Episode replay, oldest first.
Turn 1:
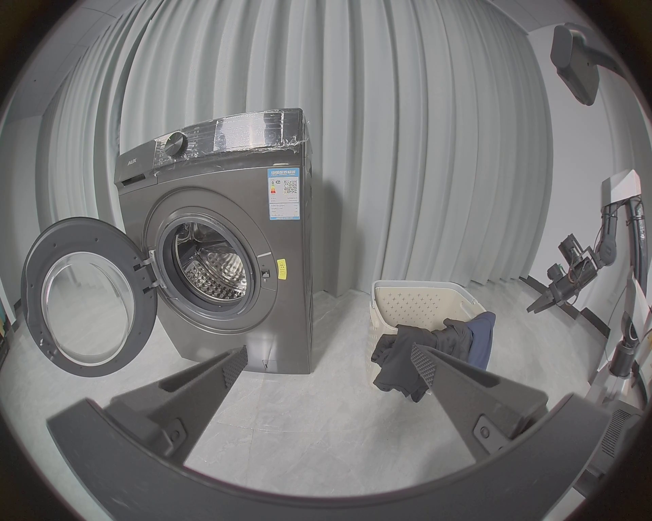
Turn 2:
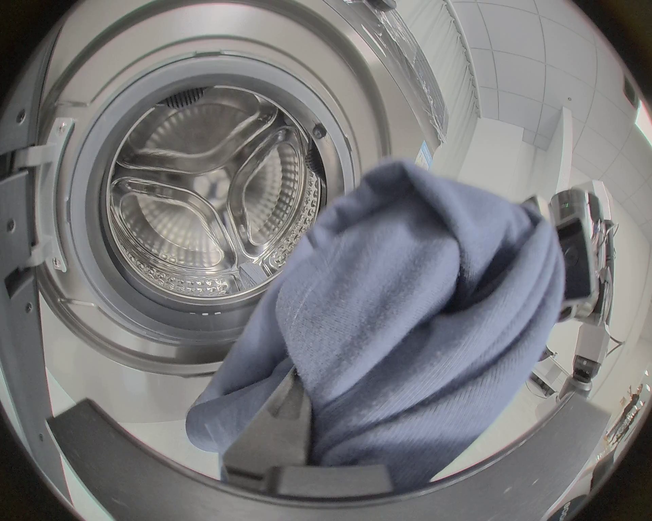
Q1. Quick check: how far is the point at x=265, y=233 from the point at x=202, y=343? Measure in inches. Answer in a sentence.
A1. The Euclidean distance from the point at x=265, y=233 to the point at x=202, y=343 measures 15.0 in.

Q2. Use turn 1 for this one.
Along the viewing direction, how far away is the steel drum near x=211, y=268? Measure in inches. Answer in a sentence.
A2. The z-distance from the camera to the steel drum near x=211, y=268 is 27.9 in.

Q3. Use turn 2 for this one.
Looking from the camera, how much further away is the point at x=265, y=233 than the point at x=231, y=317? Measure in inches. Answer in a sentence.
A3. Compared with the point at x=231, y=317, the point at x=265, y=233 is farther from the lens by 10.8 in.

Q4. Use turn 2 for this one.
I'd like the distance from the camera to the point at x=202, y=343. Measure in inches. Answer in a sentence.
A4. The estimated depth of the point at x=202, y=343 from the camera is 7.6 in.

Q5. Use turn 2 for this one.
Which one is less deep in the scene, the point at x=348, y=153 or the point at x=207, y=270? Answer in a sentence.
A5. Looking at the point at x=348, y=153 and the point at x=207, y=270, the camera sits closer to the point at x=348, y=153.

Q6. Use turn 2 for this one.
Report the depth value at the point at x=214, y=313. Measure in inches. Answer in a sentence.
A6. The depth of the point at x=214, y=313 is 9.7 in.

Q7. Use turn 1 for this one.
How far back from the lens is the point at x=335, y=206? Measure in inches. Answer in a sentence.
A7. The distance from the camera to the point at x=335, y=206 is 36.3 in.

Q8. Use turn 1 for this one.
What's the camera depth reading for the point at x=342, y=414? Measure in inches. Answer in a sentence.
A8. The camera sees the point at x=342, y=414 at a depth of 18.9 in.

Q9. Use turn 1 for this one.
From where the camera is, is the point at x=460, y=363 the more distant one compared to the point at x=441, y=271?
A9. no

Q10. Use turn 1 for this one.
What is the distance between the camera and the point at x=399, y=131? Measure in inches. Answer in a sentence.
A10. Seen from the camera, the point at x=399, y=131 lies at a depth of 31.6 in.

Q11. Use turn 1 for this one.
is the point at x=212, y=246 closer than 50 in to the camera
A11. yes

